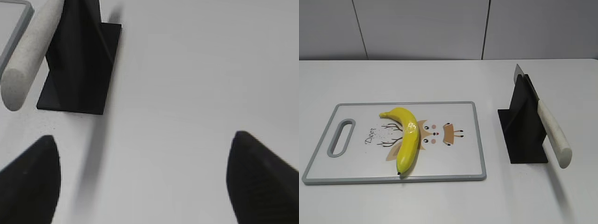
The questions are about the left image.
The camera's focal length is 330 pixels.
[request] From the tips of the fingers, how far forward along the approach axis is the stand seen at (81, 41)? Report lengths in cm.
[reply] 26.4 centimetres
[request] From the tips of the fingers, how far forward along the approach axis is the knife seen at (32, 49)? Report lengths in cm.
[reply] 14.2 centimetres
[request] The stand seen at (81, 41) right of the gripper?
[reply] no
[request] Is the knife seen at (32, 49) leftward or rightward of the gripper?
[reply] left
